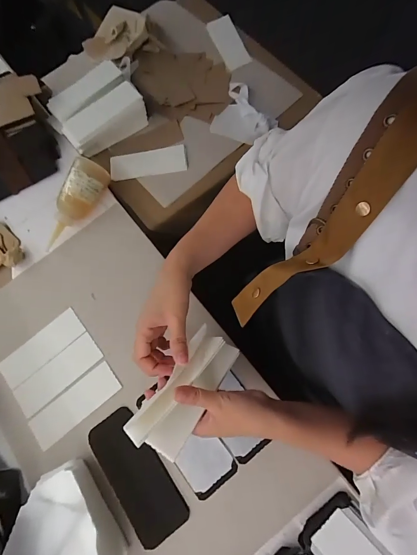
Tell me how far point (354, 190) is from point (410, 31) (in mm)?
706

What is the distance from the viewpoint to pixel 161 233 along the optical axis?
1.822 ft

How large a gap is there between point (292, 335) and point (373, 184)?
199 mm

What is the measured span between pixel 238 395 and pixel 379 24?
30.38 inches

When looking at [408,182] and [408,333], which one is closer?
[408,182]

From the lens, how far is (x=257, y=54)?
67.8cm

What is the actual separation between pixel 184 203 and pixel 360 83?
0.353m

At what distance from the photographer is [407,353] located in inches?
9.73

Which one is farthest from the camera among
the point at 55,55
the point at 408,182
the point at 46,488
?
the point at 55,55

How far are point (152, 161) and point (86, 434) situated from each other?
0.497 meters

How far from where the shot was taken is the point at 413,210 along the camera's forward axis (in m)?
0.208

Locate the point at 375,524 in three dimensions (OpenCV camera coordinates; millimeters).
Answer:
(176, 262, 317)

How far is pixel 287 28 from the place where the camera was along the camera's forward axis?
0.545 m

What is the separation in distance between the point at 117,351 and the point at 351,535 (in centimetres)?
44.6

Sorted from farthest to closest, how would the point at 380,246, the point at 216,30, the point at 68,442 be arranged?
the point at 216,30, the point at 68,442, the point at 380,246

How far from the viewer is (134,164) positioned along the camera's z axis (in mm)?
601

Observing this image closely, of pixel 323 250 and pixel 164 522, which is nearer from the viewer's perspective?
pixel 323 250

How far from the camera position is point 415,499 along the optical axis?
308 mm

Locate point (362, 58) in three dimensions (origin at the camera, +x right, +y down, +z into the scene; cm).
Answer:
(33.3, -47.5, 64.9)

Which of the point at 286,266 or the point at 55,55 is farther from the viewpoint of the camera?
the point at 55,55

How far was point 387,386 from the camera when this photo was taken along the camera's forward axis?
26.6 centimetres

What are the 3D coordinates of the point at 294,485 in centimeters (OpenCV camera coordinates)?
(11.7, 28.2, 40.6)

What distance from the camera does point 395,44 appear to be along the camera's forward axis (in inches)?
26.07
